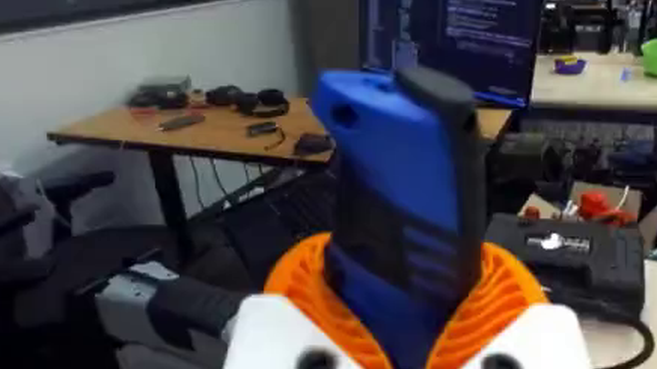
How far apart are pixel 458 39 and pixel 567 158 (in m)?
1.545

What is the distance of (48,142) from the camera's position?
2214 mm

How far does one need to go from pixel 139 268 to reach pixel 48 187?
5.264ft

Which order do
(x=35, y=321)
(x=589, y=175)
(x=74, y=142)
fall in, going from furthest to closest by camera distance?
(x=589, y=175) → (x=74, y=142) → (x=35, y=321)

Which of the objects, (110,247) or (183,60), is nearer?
(110,247)

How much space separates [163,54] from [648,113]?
2.087 m

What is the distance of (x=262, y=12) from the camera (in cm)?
329.3

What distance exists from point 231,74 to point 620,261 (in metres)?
2.649

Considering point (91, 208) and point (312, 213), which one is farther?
point (91, 208)

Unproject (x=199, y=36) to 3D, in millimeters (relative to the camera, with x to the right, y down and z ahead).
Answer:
(-630, -732, 2870)

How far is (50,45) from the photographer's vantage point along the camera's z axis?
2.209 meters

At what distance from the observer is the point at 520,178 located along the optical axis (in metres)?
2.845

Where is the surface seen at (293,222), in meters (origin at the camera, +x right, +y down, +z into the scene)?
(-0.066, 0.073, 1.075)

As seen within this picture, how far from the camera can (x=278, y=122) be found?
6.489 ft

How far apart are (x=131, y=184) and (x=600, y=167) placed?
229.0 cm

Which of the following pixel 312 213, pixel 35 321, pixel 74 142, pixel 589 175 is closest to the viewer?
pixel 312 213

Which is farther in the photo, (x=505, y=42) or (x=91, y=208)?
(x=91, y=208)

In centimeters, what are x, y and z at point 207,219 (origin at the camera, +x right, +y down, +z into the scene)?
(-64.6, 19.1, 306.7)

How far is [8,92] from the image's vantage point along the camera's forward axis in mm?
2084

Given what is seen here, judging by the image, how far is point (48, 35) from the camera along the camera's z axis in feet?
7.227

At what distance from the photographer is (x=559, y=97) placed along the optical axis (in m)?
2.076

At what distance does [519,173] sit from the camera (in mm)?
2836

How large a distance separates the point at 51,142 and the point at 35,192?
1.015 feet
